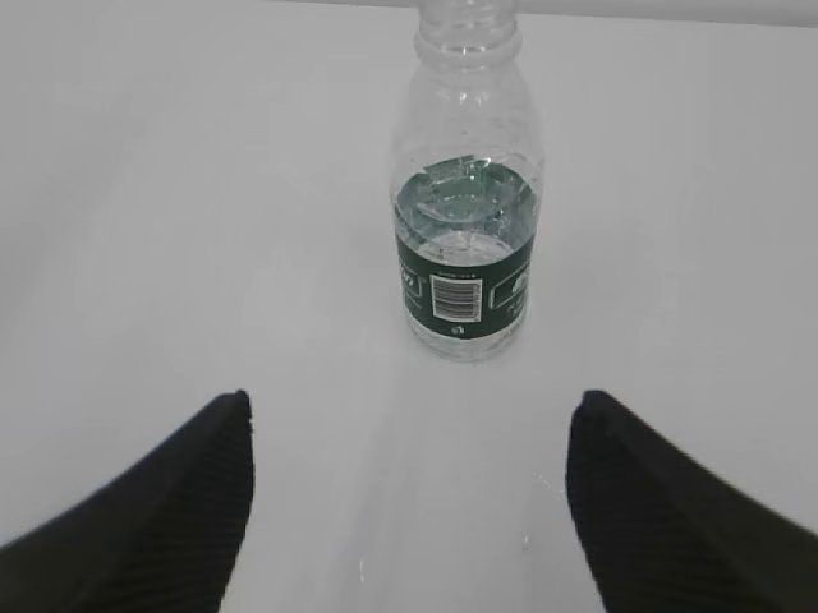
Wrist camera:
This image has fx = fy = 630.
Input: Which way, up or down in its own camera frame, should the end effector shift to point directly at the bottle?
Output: up
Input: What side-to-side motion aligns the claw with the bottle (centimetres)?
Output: right: 2.3
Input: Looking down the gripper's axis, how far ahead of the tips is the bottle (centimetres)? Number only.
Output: 11.6
